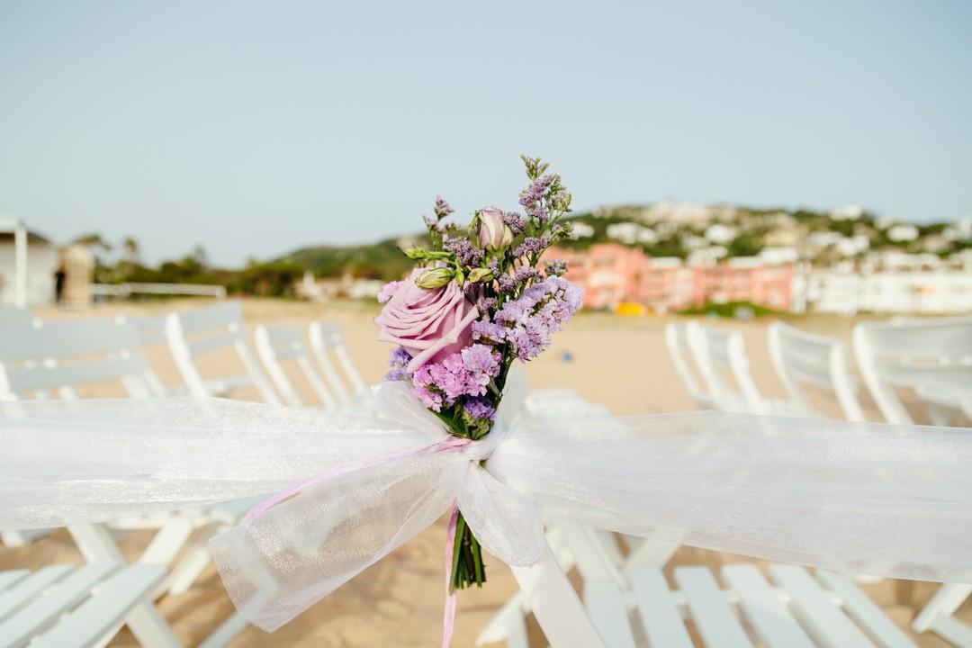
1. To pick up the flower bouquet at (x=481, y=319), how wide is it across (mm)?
124 mm.
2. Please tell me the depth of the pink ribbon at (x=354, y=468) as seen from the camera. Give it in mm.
601 mm.
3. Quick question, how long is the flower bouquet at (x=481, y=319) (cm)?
30.8 cm.
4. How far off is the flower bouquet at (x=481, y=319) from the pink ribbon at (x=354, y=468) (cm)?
14.0 cm.
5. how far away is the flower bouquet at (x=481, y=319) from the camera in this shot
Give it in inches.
23.5 in.
